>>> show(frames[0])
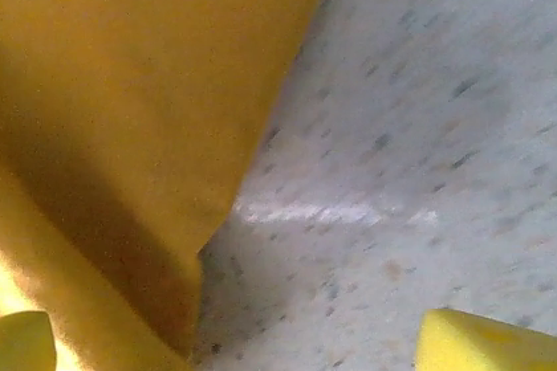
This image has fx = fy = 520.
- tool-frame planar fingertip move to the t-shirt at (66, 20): left by 4.2 cm / up by 4.3 cm
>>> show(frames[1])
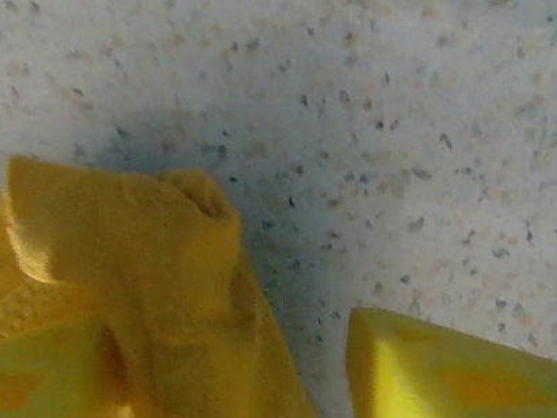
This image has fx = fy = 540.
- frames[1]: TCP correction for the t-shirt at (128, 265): left by 1.8 cm / up by 1.2 cm
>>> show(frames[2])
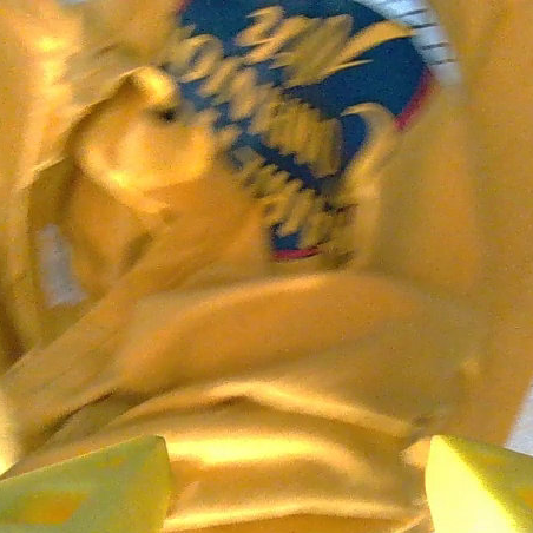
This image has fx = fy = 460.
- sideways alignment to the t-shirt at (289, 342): left by 0.2 cm
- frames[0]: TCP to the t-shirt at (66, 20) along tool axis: 6.1 cm
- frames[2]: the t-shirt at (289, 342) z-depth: 17.3 cm
